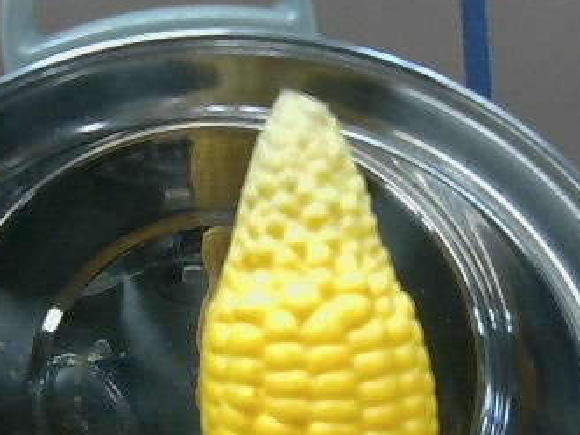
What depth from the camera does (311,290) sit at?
125 millimetres

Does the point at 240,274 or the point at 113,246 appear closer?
the point at 240,274

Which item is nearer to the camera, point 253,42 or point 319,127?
point 319,127

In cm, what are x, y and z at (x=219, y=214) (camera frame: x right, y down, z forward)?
(-2.2, -0.1, 25.9)

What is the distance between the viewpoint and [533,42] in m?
0.321

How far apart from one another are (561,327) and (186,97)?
0.120m

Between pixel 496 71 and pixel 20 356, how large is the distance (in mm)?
207

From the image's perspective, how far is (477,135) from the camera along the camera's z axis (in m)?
0.189

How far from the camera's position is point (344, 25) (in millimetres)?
312

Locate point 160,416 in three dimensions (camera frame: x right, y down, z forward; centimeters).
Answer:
(-4.7, 7.2, 28.8)

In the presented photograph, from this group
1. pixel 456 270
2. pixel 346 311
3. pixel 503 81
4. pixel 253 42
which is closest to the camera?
pixel 346 311

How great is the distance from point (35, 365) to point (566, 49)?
0.761ft

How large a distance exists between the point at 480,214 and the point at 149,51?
9.5 centimetres

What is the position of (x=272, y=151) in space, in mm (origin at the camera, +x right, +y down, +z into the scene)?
(-3, -10, 129)

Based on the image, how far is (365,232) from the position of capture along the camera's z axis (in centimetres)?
12.9

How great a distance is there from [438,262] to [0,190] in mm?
142

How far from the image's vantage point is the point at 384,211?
259 millimetres

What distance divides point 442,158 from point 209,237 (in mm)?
97

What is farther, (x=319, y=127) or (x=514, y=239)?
(x=514, y=239)

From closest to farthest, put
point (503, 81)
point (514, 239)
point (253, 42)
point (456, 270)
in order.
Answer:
point (253, 42)
point (514, 239)
point (456, 270)
point (503, 81)

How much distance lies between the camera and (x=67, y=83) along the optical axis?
17.5 centimetres

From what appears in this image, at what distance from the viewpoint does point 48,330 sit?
0.275 meters

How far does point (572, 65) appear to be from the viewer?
32.5 centimetres
